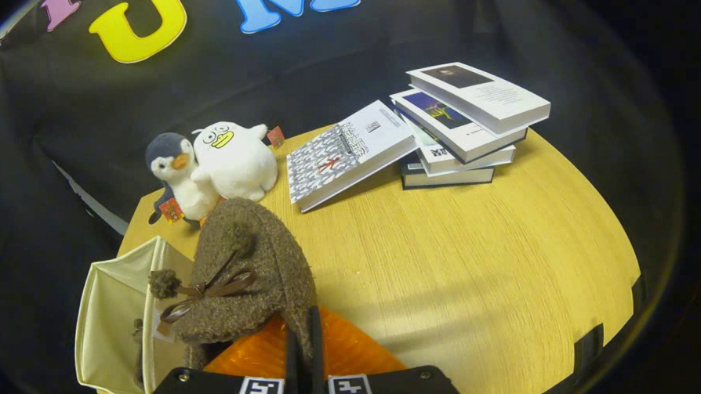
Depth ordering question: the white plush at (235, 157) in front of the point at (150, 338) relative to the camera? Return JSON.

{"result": false}

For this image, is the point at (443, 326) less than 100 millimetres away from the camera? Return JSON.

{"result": false}

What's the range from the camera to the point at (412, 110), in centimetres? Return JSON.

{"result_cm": 44.8}

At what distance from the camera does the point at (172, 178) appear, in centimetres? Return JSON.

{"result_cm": 41.5}

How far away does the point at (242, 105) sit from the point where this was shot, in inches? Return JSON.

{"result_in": 26.3}

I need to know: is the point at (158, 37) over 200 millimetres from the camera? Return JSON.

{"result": true}

